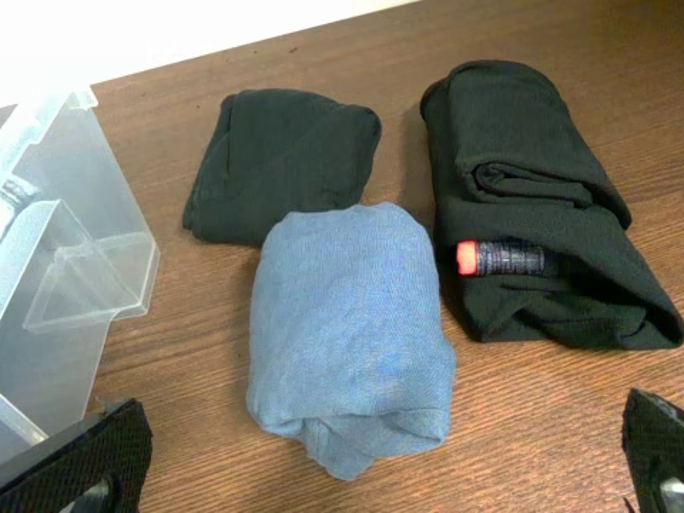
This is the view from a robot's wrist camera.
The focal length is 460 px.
the light-blue cloth at pixel [351, 372] left/right from fingers - Left: 0.7 cm
the dark cloth at pixel [522, 185] horizontal side vs hand - Right
forward reach from the gripper tips to the dark cloth at pixel [522, 185] - 18.1 cm
forward reach from the gripper tips to the light-blue cloth at pixel [351, 372] - 7.6 cm
